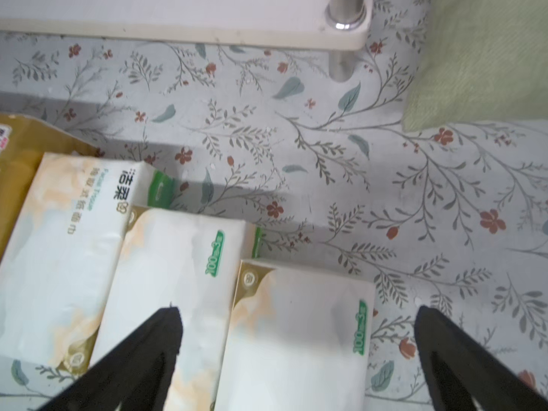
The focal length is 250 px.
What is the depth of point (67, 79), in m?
0.29
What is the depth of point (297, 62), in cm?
26.5
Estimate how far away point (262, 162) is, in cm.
24.2
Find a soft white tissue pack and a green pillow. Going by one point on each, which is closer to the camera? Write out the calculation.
Soft white tissue pack: pixel (183, 251), depth ≈ 17.0 cm
Green pillow: pixel (546, 37), depth ≈ 13.5 cm
Depths: 13.5 < 17.0
Answer: green pillow
